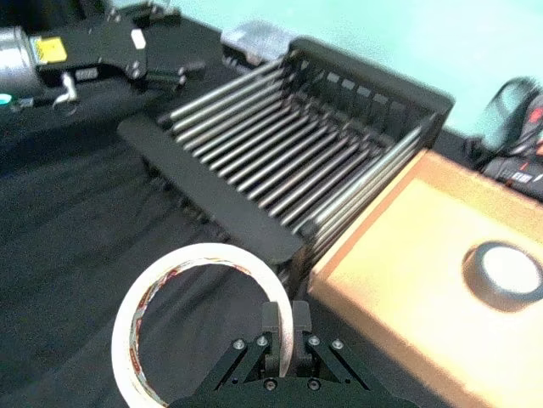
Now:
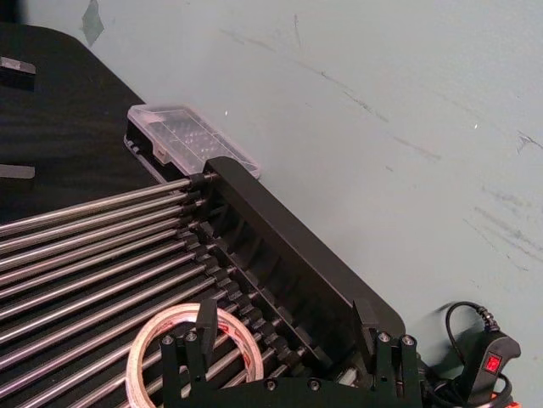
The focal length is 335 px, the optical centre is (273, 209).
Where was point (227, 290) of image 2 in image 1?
[327, 126]
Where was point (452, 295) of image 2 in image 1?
[500, 80]
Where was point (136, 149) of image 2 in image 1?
[234, 62]
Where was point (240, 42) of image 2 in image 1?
out of view
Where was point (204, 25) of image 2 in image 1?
out of view
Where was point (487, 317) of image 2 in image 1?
[529, 83]
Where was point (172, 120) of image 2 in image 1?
[252, 31]
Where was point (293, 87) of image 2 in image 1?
out of view
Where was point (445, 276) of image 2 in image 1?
[491, 67]
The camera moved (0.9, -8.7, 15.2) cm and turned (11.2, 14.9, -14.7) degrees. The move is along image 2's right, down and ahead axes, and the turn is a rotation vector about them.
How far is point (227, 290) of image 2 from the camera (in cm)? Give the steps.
Match in image 1: (327, 126)
Lens distortion: small
Corrected for the turn = (327, 126) rotated by (-11.2, -14.9, 14.7) degrees = (250, 198)
Parallax in y = 198 − 290 = -92 px
Pixels from centre = 198 − 209 = -11 px
Depth = (focal length × move down − pixels from centre × move ahead) / parallax = (335 × (-8.7) − (-11) × 15.2) / (-92) = (-2914.5 − (-167.2)) / (-92) = -2747.3 / (-92) = 29.9 cm
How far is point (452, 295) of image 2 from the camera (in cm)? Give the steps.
Match in image 1: (500, 80)
Lens distortion: small
Corrected for the turn = (500, 80) rotated by (-11.2, -14.9, 14.7) degrees = (398, 203)
Parallax in y = 203 − 295 = -92 px
Pixels from centre = 203 − 209 = -6 px
Depth = (focal length × move down − pixels from centre × move ahead) / parallax = (335 × (-8.7) − (-6) × 15.2) / (-92) = (-2914.5 − (-91.2)) / (-92) = -2823.3 / (-92) = 30.7 cm
